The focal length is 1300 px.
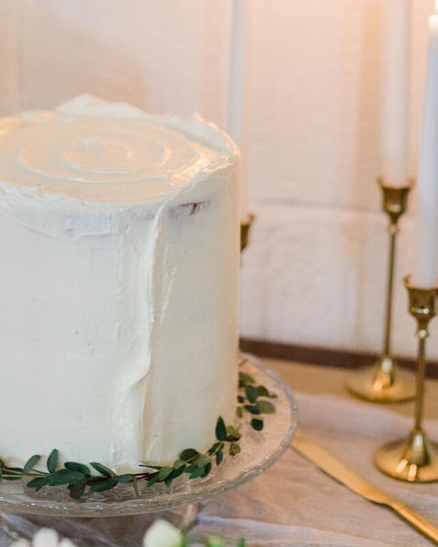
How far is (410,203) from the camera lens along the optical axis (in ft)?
3.59

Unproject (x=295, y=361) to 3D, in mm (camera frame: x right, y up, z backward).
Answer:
(65, -75, -1123)

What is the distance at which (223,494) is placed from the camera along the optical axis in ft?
2.82

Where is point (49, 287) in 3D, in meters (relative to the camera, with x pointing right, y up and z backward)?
(-0.09, -0.01, -0.72)

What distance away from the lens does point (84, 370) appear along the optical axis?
74 cm

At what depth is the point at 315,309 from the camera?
3.77 feet

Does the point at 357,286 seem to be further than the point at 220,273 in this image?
Yes

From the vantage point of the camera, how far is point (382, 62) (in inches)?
41.4

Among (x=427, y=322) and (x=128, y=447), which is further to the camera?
(x=427, y=322)

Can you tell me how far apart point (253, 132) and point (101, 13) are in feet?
0.54

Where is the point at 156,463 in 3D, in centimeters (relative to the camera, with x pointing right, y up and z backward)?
(-4, -11, -77)

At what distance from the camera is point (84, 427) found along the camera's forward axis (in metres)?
0.75

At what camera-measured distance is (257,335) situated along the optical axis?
117cm

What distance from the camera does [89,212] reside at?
705 mm

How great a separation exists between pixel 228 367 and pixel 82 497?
121mm

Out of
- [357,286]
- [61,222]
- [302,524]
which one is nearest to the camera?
[61,222]

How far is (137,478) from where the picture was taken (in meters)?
0.77

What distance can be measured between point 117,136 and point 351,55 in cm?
32

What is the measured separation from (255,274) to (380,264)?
0.36ft

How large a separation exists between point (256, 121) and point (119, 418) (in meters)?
0.42

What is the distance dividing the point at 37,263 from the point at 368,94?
440 millimetres

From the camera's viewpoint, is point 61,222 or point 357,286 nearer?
point 61,222

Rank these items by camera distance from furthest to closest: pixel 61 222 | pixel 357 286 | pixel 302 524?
pixel 357 286, pixel 302 524, pixel 61 222
